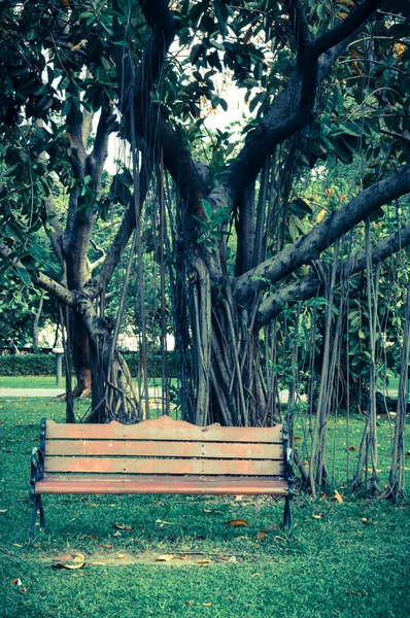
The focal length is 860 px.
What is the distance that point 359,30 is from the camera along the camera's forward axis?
684cm

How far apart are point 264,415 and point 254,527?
4.43ft

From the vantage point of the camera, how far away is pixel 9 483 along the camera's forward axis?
24.2ft

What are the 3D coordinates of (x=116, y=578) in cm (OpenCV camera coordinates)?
(-44, 136, 433)

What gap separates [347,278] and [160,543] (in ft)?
8.33

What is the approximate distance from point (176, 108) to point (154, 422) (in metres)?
3.94

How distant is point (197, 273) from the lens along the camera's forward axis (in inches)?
276

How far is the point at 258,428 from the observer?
5.69 meters

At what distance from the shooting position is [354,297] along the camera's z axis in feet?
38.3

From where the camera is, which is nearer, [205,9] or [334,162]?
[205,9]

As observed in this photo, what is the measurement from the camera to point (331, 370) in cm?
640

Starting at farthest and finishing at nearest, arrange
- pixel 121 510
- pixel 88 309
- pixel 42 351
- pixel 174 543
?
1. pixel 42 351
2. pixel 88 309
3. pixel 121 510
4. pixel 174 543

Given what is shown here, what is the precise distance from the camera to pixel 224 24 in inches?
219

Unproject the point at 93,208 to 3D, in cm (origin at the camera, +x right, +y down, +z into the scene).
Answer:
(-137, -124, 1058)

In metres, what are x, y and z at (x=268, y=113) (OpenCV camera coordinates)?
(0.54, -1.65, 7.29)

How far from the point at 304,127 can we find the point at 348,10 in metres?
1.40

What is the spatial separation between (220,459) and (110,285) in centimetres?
2389

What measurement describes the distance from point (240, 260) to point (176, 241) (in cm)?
66

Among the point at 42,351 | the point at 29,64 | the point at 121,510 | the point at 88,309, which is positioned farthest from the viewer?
the point at 42,351

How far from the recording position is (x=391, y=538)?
5285 millimetres

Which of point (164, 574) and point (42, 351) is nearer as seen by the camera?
point (164, 574)

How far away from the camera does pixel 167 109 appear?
7.55 m

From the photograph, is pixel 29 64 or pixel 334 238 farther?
pixel 29 64
